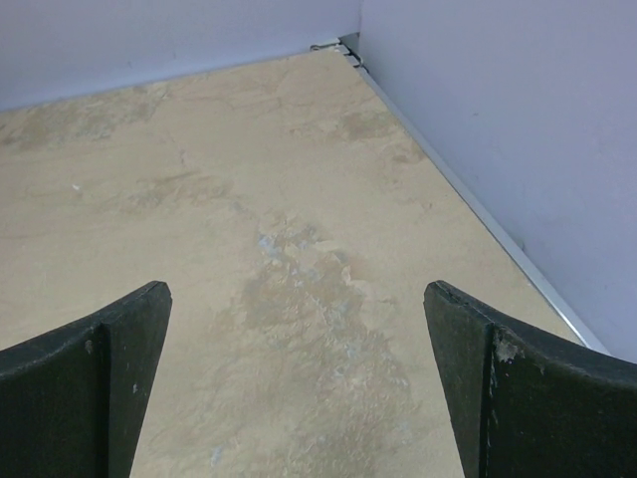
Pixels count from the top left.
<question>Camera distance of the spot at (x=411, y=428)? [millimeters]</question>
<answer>225</answer>
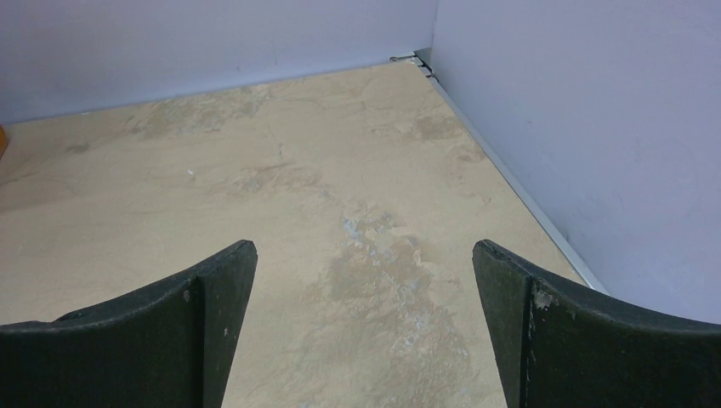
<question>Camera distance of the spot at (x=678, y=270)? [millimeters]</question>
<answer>255</answer>
